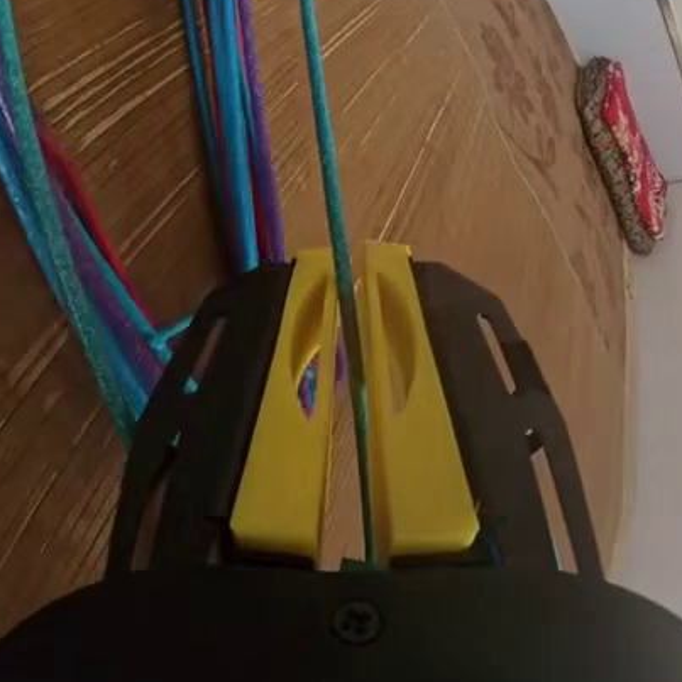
Query: How much distance separates the camera from the surface at (x=339, y=78)? (in meters) Number only.
Result: 0.384
Query: How far off is the surface at (x=256, y=121) from whoever took this picture? (in meters) Number only.
Result: 0.214
Query: I'm checking: the surface at (x=390, y=80) further than 0.3 m from the camera?
Result: Yep.
Query: What is the distance between the camera and the surface at (x=572, y=115)? (in meters) Number only.
Result: 1.202
Query: Looking from the camera, how much further away is the surface at (x=608, y=70) than the surface at (x=674, y=593)? (in meters) Number only.
Result: 0.435
